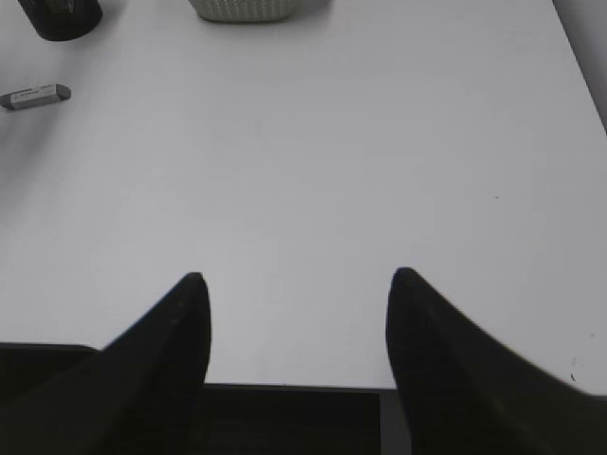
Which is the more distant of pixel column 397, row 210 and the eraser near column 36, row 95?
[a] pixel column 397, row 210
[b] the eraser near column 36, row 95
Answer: b
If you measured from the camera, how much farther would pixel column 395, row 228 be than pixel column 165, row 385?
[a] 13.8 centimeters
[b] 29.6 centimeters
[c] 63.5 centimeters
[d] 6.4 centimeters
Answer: b
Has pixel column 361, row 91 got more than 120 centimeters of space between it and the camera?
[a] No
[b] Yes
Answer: a
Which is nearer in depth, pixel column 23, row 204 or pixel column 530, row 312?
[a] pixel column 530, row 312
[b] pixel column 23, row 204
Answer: a
